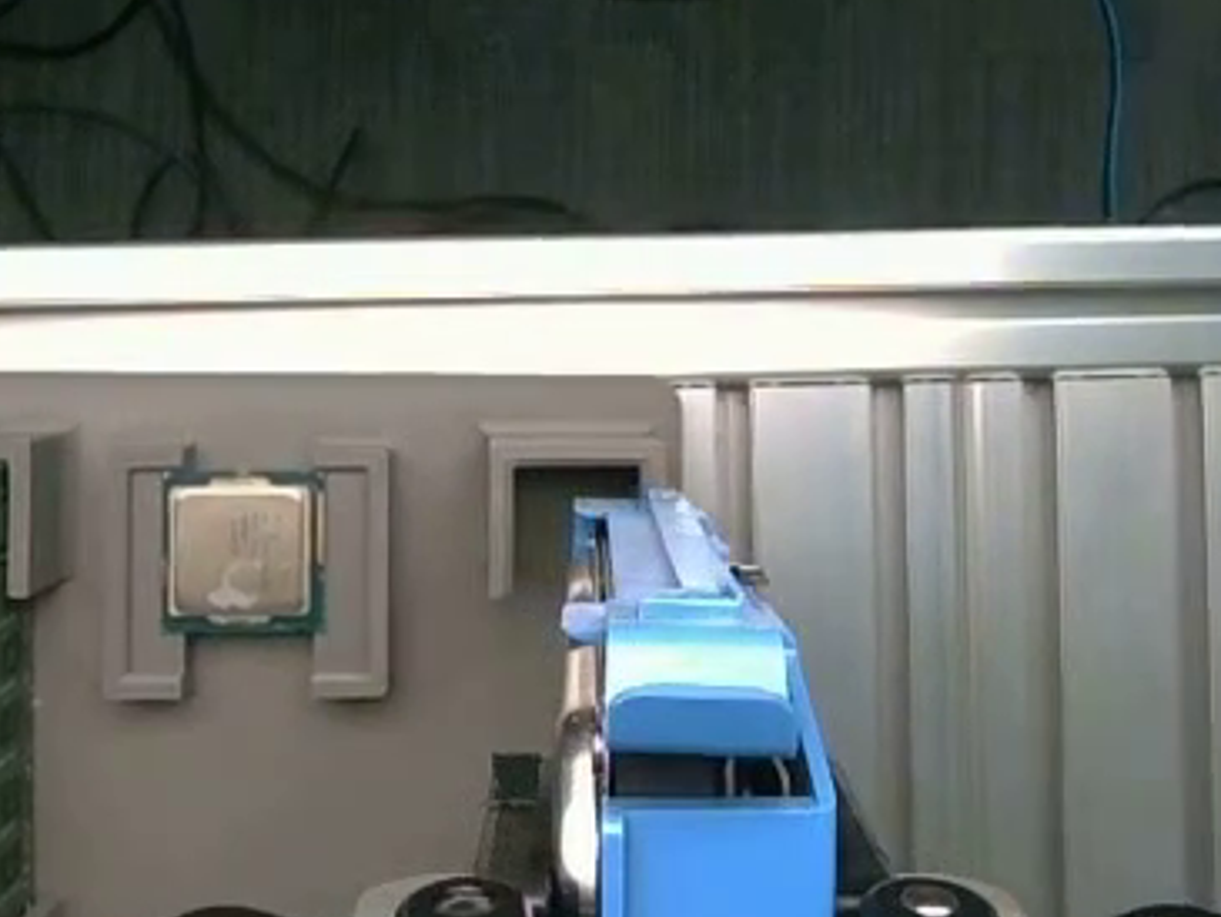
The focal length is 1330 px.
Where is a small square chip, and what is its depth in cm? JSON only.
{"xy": [242, 533], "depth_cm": 30.5}
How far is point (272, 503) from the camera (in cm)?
30.5
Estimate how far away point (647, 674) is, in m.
0.122
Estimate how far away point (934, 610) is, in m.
0.332
